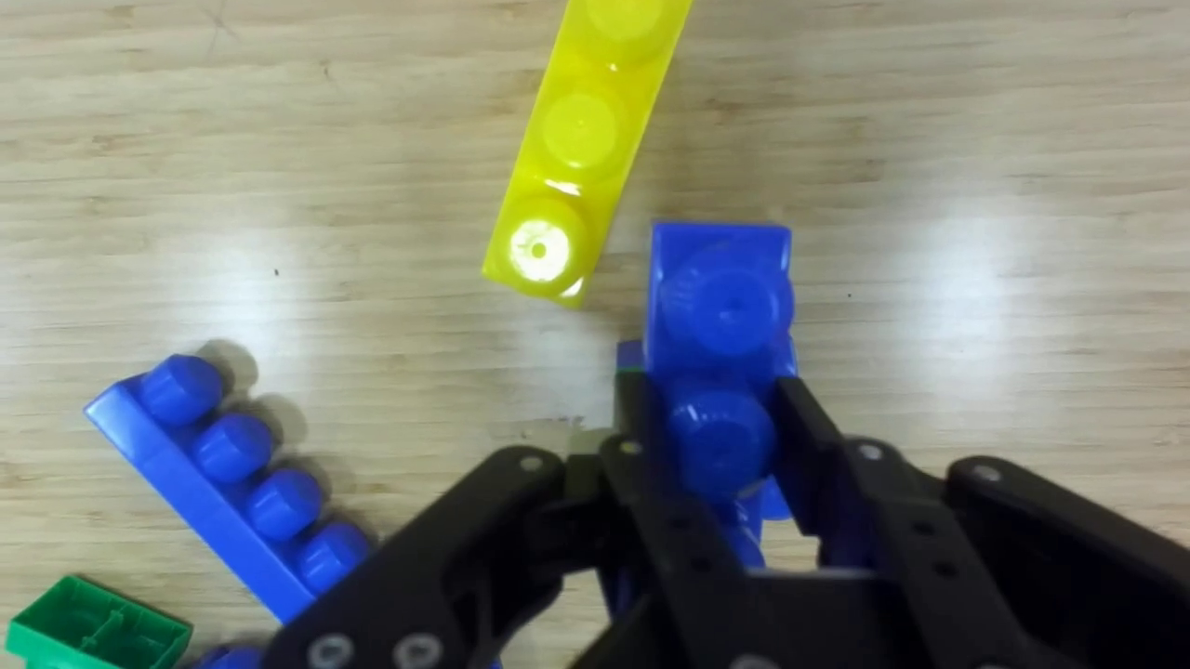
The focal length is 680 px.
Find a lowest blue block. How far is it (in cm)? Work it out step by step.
Location: (720, 291)
Edge pixels: (720, 225), (720, 503)
Span in the image = 503 - 225 = 278 px
Physical span ≈ 6.3 cm
Distance = focal length · physical span / span in the image = 680 · 6.3 / 278 = 15.4 cm
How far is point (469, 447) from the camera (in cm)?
30.0
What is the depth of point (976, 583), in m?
0.09
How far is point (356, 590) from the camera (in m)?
0.09
